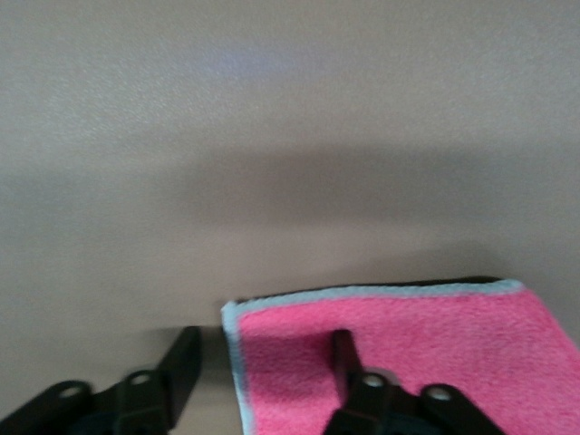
fingertips to the towel near (x=486, y=339): 9.2 centimeters to the right, then 1.1 centimeters up, then 1.8 centimeters back
